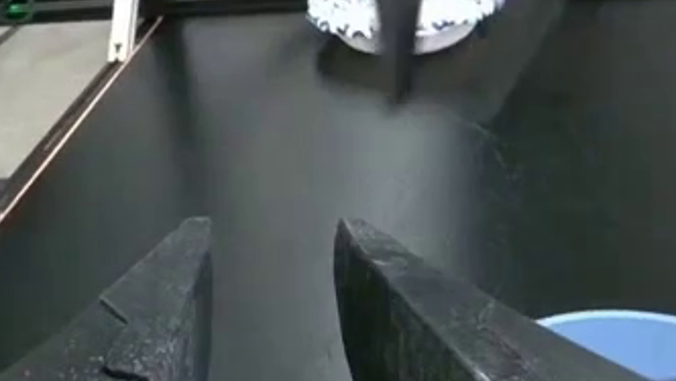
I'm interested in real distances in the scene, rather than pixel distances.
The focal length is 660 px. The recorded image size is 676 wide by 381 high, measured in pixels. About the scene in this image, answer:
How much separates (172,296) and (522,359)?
3.7 cm

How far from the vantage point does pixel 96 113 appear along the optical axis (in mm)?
565

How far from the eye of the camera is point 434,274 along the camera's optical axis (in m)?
0.089

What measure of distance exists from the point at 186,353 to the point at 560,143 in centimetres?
44.8

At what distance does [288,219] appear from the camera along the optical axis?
0.436 metres

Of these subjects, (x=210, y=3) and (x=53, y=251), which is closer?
(x=53, y=251)

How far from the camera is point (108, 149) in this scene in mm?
514

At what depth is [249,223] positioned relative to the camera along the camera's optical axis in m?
0.433

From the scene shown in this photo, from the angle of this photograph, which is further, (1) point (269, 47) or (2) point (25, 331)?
(1) point (269, 47)

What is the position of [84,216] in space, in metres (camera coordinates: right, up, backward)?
(-0.177, -0.019, -0.446)

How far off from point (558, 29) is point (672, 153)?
0.196 meters

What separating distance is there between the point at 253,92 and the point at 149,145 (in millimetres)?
107

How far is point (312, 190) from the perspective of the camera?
459 mm

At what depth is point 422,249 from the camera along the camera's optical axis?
1.337 feet

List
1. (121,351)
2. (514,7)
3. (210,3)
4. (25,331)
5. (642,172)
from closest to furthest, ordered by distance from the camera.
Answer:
(121,351) < (514,7) < (25,331) < (642,172) < (210,3)

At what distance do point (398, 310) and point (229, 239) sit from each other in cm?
34.9

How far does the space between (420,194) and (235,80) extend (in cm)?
22.8

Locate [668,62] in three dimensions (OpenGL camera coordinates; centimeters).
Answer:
(25.7, 10.3, -56.7)

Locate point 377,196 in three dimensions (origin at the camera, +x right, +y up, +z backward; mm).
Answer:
(24, -3, -449)

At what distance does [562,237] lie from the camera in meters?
0.411

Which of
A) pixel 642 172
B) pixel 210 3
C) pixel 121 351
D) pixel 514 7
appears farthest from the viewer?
pixel 210 3

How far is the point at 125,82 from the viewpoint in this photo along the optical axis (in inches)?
23.96

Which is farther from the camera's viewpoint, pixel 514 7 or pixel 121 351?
pixel 514 7
